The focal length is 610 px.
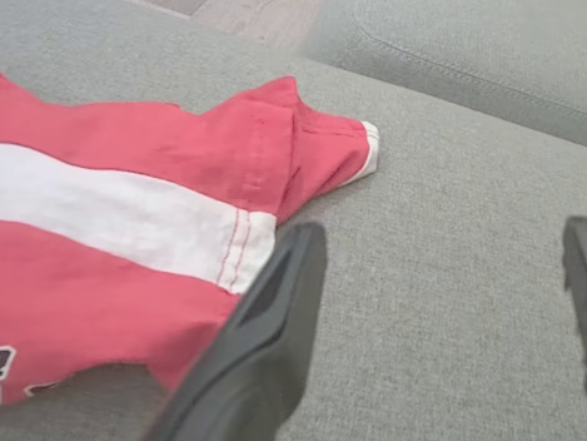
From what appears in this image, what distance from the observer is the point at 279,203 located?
0.273 meters

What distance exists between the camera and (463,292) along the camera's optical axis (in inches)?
10.62

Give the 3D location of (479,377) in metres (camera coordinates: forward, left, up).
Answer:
(0.237, -0.073, -0.063)

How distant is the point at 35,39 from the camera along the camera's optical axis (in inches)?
15.10

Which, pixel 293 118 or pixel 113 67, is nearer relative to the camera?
pixel 293 118

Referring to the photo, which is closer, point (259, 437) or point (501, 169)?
point (259, 437)

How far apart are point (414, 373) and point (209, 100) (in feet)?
0.658

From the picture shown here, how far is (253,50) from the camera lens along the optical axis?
0.445 m

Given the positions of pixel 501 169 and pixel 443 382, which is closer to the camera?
pixel 443 382

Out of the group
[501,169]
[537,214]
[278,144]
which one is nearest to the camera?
[278,144]

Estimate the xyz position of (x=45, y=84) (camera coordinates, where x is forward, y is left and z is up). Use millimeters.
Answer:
(344, 124, 70)

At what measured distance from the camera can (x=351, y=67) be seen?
61.7cm

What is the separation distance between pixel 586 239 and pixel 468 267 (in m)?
0.200

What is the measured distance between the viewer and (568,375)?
9.60 inches

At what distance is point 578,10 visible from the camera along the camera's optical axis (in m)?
0.756

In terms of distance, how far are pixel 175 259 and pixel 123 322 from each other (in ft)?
0.135

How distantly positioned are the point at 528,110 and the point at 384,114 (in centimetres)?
27.0

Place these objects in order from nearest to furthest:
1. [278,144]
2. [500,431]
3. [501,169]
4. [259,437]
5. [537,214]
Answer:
[259,437]
[500,431]
[278,144]
[537,214]
[501,169]

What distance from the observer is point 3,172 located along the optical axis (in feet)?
0.769

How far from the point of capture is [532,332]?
0.259m

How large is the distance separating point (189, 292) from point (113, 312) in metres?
0.026

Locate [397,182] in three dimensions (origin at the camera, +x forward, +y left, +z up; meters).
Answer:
(0.326, -0.055, 0.020)

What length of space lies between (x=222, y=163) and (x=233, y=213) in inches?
0.86
